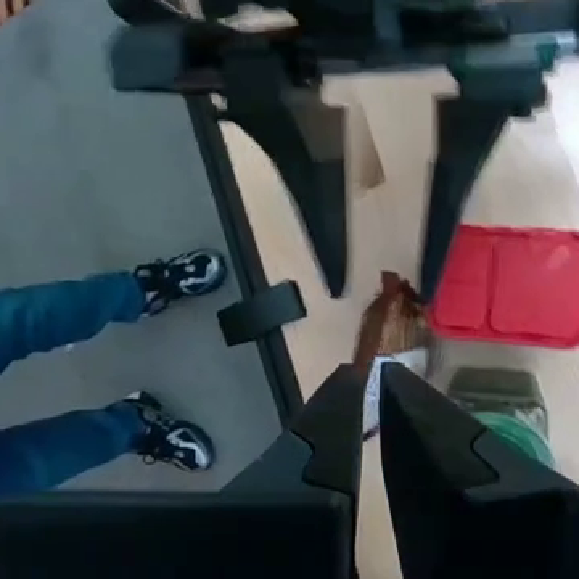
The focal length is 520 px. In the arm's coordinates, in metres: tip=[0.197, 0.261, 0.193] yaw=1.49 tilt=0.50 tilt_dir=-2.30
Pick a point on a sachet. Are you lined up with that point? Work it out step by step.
Sachet: at (388, 316)
Spot straight below the gripper: (455, 321)
Offset right in the picture ≈ -0.021 m
Offset up in the picture ≈ 0.004 m
Picture right, in the arm's axes = (cos(yaw), sin(yaw)) = (cos(1.49), sin(1.49)) = (0.081, 0.997)
Picture up, in the arm's axes = (-sin(yaw), cos(yaw)) = (-0.997, 0.081)
Move = offset right × picture right + offset up × picture up = -0.021 × (0.081, 0.997) + 0.004 × (-0.997, 0.081) = (-0.006, -0.021) m
New position = tip + move = (0.197, 0.261) + (-0.006, -0.021) = (0.191, 0.240) m
Length of the move = √((-0.006)² + (-0.021)²) = 0.022 m
Lined up (within 0.02 m)? 0.022 ≥ 0.02, so no
